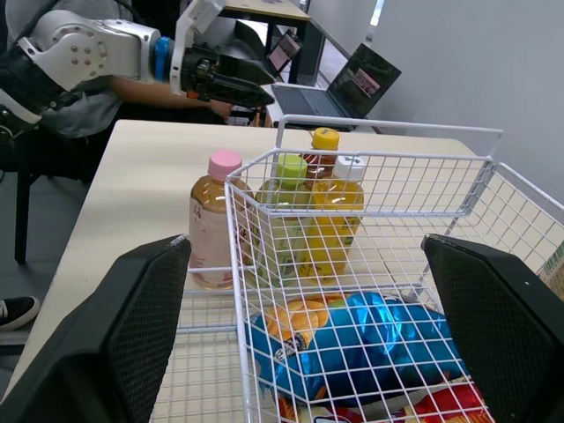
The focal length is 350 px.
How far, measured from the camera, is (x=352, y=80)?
1106mm

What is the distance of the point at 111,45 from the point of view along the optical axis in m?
0.341

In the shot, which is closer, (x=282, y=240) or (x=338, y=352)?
(x=338, y=352)

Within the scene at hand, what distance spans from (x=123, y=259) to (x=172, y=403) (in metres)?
0.251

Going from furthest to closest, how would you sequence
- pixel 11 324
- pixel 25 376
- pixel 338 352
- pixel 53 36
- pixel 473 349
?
pixel 11 324 → pixel 53 36 → pixel 338 352 → pixel 473 349 → pixel 25 376

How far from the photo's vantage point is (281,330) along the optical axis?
9.70 inches

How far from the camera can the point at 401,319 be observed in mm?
253

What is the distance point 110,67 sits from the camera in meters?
0.357

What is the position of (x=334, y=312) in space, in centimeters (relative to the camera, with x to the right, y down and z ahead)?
(3.5, 7.0, 24.8)

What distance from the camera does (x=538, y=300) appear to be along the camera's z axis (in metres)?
0.063

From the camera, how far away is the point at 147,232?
419 millimetres

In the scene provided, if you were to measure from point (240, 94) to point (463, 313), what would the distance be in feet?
1.104

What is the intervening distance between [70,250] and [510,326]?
16.57 inches

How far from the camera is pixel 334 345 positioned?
0.236m

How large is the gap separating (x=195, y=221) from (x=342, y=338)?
172 mm

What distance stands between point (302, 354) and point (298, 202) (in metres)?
0.141

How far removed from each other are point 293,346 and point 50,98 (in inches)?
13.14

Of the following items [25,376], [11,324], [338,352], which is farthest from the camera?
[11,324]

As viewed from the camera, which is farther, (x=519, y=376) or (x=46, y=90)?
(x=46, y=90)

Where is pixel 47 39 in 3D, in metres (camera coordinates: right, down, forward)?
(-0.220, -0.162, 0.313)

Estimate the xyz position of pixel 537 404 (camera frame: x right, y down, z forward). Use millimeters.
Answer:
(45, 34, 61)

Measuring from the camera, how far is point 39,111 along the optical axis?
1.122ft
